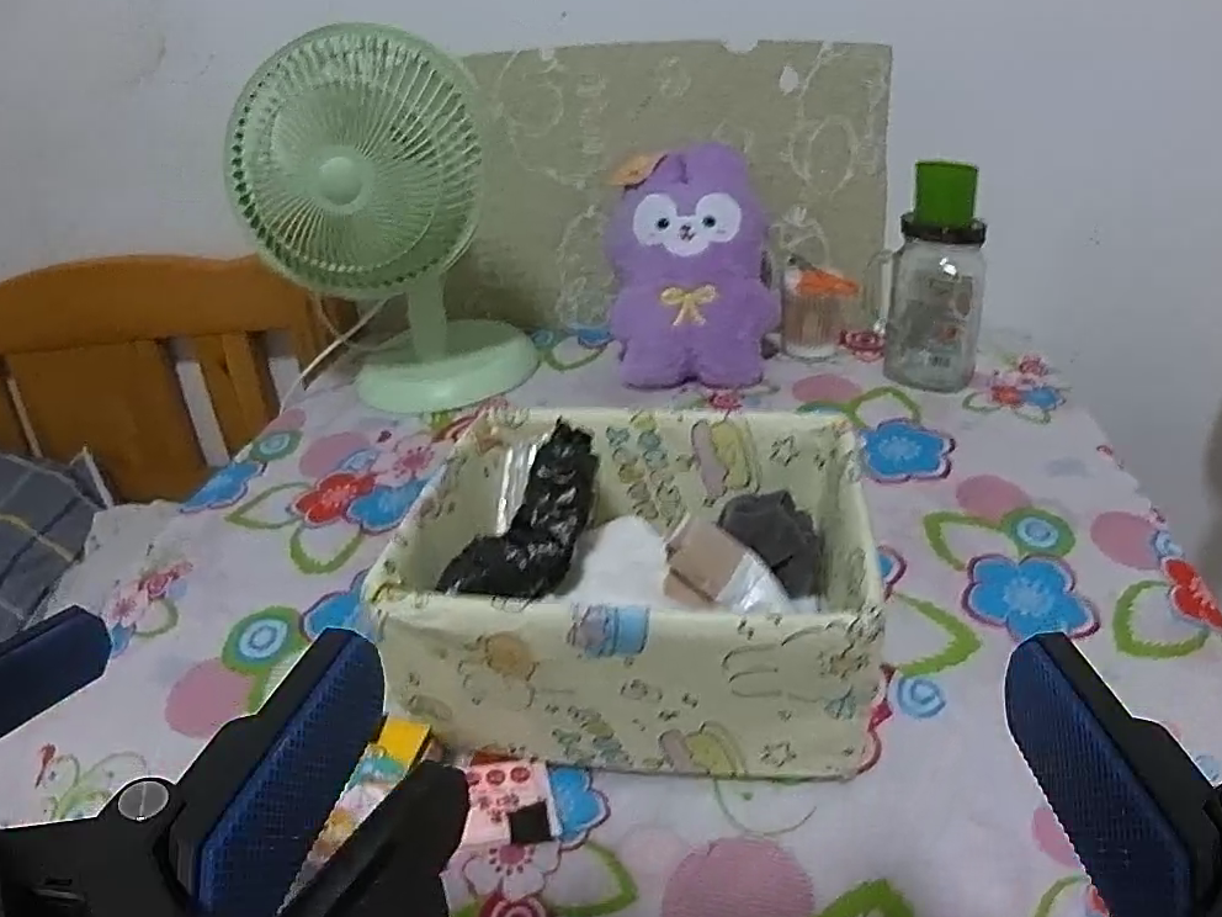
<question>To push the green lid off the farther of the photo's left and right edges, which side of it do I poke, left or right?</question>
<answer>right</answer>
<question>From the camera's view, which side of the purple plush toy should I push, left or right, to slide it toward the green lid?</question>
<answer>left</answer>
